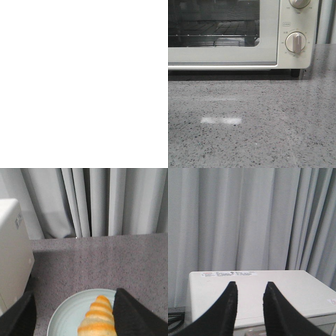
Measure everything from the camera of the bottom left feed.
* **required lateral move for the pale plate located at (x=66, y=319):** left
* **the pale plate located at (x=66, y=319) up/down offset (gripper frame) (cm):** down: 20.4
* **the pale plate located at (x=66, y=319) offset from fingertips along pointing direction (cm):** 23.2
